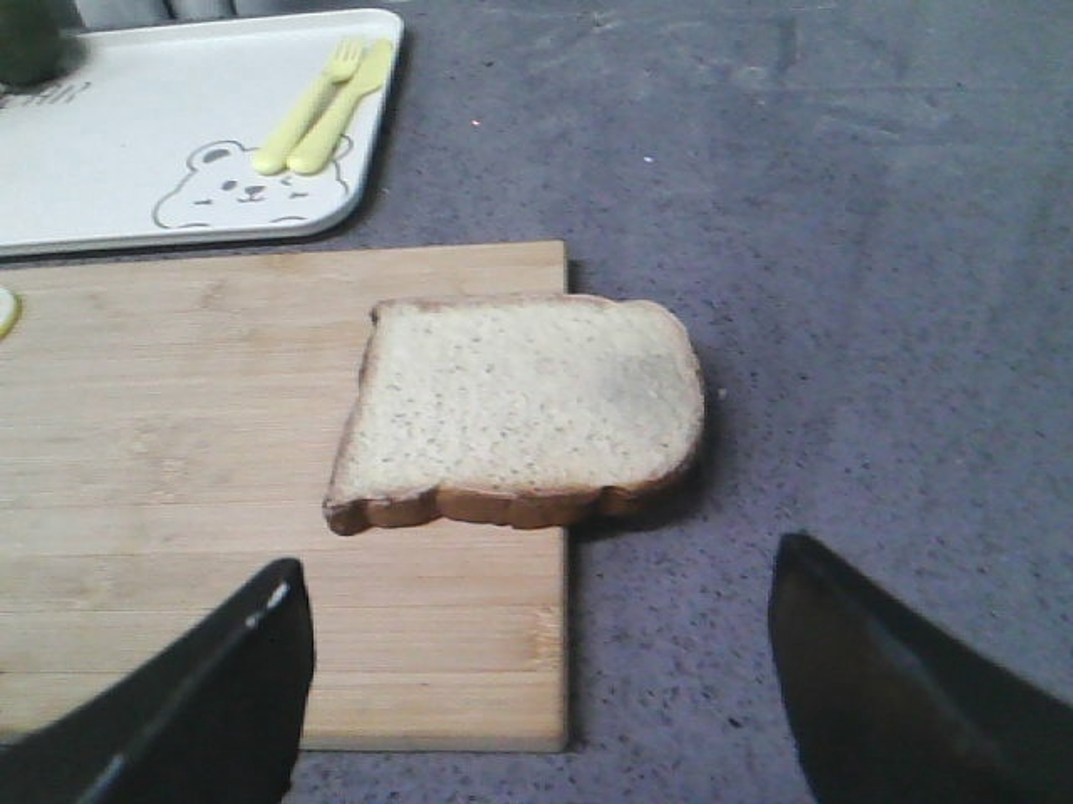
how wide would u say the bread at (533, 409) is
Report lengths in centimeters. 13.5 cm
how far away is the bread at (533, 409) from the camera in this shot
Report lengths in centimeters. 31.3 cm
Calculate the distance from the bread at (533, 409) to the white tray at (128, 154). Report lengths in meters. 0.377 m
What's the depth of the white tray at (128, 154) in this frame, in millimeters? 535 mm
